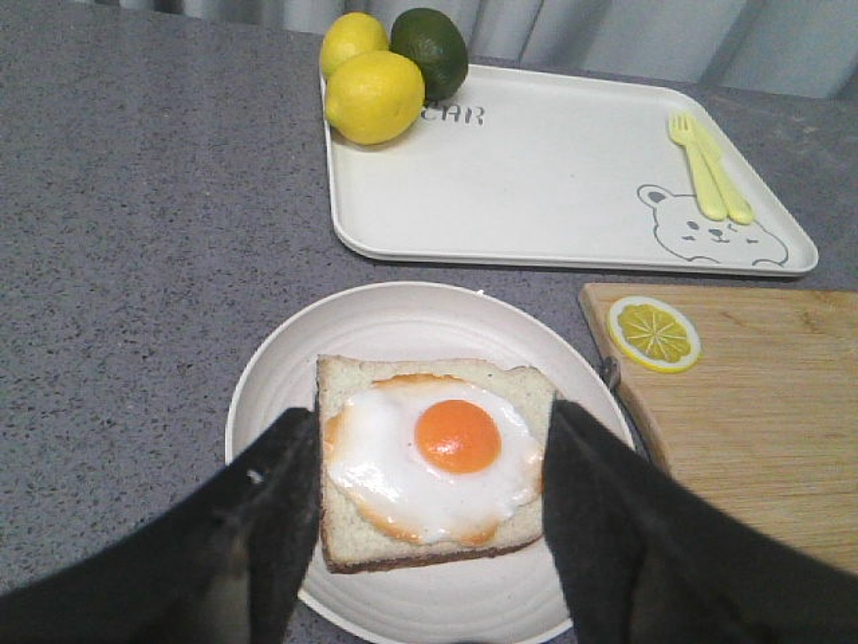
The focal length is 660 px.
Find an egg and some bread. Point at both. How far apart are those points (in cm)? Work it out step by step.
Egg: pixel (436, 459), depth ≈ 30.7 cm
Bread: pixel (355, 546), depth ≈ 28.1 cm
Gap in the image plane ≈ 4.6 cm
Depth gap = 30.7 − 28.1 = 2.6 cm
Straight-line distance = √(gap in the image plane² + depth gap²) = √(4.6² + 2.6²) = 5.3 cm
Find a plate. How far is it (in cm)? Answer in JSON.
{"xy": [504, 597], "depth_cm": 29.3}
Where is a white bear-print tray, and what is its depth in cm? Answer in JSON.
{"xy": [534, 168], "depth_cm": 54.3}
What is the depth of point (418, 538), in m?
0.285
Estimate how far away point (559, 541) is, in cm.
10.8
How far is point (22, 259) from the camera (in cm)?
37.3
